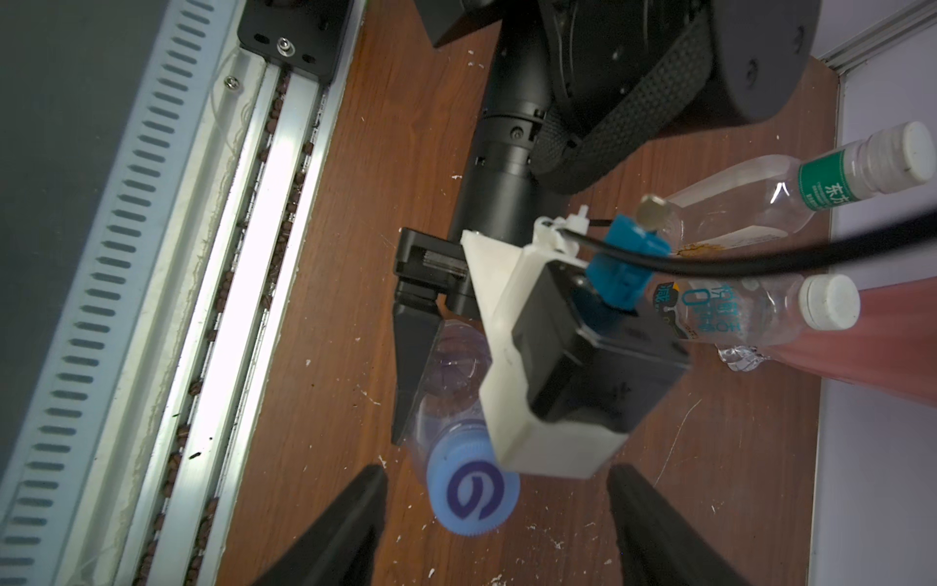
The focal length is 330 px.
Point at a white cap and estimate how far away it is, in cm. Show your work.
Position in the image: (827, 298)
Endpoints: (799, 302), (860, 302)
Apparent span = 860 - 799 = 61 px
Real span ≈ 4.7 cm
Distance = focal length × real span / apparent span = 330 × 4.7 / 61 = 25.4 cm
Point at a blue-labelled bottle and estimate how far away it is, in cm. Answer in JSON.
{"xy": [473, 493], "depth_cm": 12.4}
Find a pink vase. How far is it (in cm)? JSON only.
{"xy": [857, 359], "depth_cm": 28.8}
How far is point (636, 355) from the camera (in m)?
0.071
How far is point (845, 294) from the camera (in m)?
0.261
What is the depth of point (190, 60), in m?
0.259
